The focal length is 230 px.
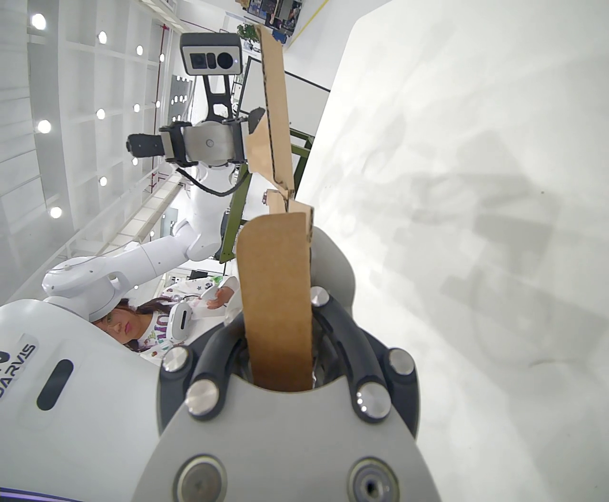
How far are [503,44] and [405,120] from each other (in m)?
0.126

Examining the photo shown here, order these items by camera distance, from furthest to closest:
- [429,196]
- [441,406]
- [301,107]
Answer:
[301,107], [429,196], [441,406]

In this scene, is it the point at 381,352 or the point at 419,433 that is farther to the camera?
the point at 419,433

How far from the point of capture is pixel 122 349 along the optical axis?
1.241ft

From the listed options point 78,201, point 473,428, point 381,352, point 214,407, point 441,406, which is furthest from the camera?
point 78,201

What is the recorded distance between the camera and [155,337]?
2.633 feet

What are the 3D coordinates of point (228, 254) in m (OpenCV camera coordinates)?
(-0.365, 0.093, 1.120)

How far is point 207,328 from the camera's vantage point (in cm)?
88.1

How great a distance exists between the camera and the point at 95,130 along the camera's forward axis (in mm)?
3964

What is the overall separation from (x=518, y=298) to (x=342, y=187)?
1.085 ft

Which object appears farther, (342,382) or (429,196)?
(429,196)

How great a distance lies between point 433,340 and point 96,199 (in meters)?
6.007

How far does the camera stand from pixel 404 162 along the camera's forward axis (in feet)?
0.961

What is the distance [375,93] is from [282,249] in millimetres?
412

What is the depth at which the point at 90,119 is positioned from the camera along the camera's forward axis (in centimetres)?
377.2

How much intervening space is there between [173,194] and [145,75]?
2.739 m

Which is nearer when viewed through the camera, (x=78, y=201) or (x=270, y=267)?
(x=270, y=267)

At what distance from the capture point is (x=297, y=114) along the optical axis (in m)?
1.381

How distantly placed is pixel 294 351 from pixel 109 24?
20.254 ft

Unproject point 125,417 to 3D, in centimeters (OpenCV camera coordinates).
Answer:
(-26.9, 28.0, 31.0)

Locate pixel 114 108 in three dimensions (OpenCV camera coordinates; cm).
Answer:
(-376.9, -252.3, 427.0)

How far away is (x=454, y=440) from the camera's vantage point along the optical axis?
0.173 meters

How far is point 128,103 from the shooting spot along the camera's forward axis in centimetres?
460.4
